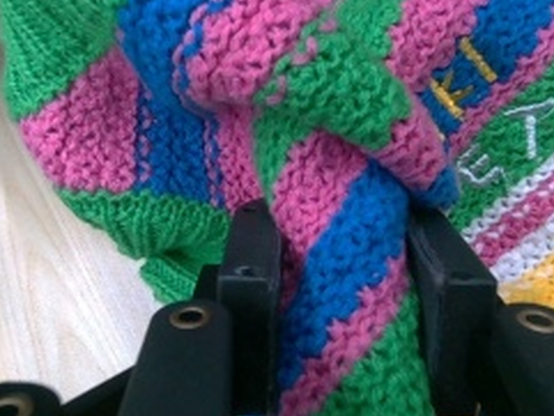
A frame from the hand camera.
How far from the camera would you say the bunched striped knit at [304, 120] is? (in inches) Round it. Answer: 3 inches
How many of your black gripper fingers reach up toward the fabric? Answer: Two
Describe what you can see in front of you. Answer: Chunky knitted fabric in green, pink and blue stripes is bunched up between my black gripper fingers. More knit lies to the right, with gold and white stitched lettering and some white and yellow bands. A pale, wood-like surface shows on the left.
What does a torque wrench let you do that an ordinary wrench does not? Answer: It lets you tighten a bolt or nut to a specific, measured torque.
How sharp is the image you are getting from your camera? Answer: The image is somewhat soft and low in resolution, though the knit texture can still be made out.
